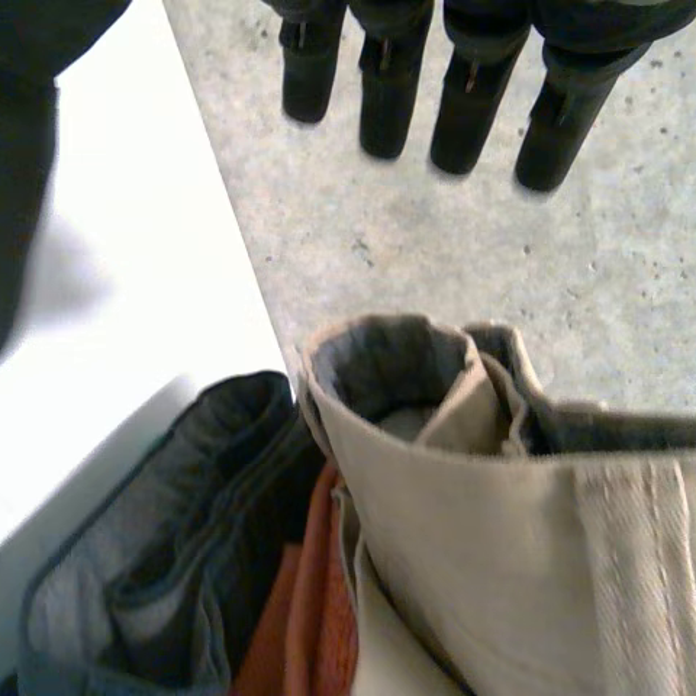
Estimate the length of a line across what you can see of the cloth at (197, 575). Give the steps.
Real span ~ 6.0 cm
Edge pixels: (111, 498), (254, 625)
Span in the image = sqrt((254 - 111)**2 + (625 - 498)**2) = 191 px
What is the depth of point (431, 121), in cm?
48.9
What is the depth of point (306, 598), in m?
0.171
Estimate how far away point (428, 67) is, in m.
0.475
